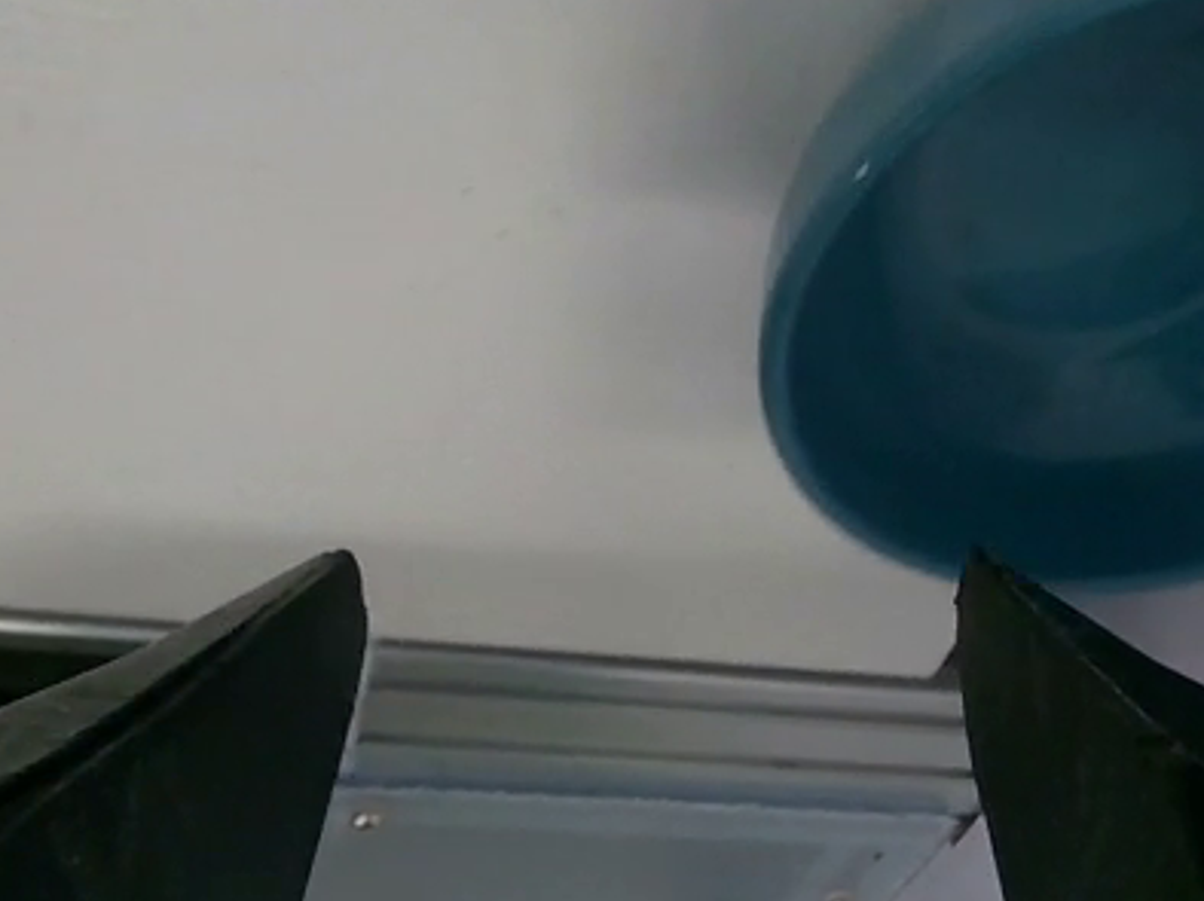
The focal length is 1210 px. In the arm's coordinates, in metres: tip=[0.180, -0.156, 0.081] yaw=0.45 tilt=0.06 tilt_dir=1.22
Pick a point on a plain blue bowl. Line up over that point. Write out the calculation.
Plain blue bowl: at (1193, 245)
Spot straight below the gripper: (650, 212)
Error right in the picture: about 0.093 m
Error up in the picture: about -0.008 m
Picture right, in the arm's axes = (cos(yaw), sin(yaw)) = (cos(0.45), sin(0.45)) = (0.900, 0.435)
Picture up, in the arm's axes = (-sin(yaw), cos(yaw)) = (-0.435, 0.900)
Move = error right * picture right + error up * picture up = 0.093 * (0.900, 0.435) + (-0.008) * (-0.435, 0.900) = (0.087, 0.033) m
New position = tip + move = (0.180, -0.156) + (0.087, 0.033) = (0.267, -0.123) m
Length of the move = sqrt(0.087^2 + 0.033^2) = 0.093 m
Lined up to begin with (within 0.02 m)? 0.093 >= 0.02, so no
